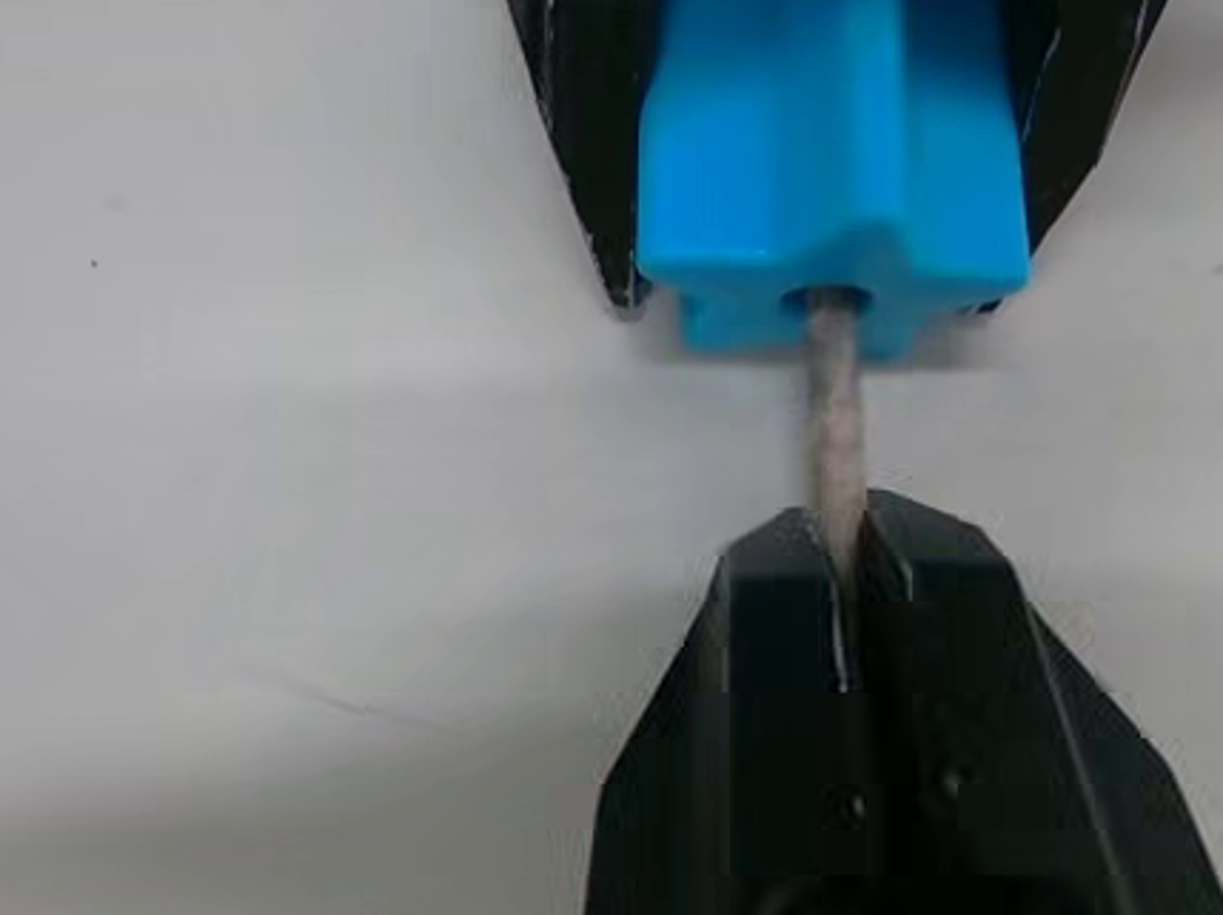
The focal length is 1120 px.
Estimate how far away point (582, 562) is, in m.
0.104
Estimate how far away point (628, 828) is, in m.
0.066
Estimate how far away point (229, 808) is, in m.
0.096
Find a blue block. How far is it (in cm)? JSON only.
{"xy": [828, 115], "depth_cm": 8.4}
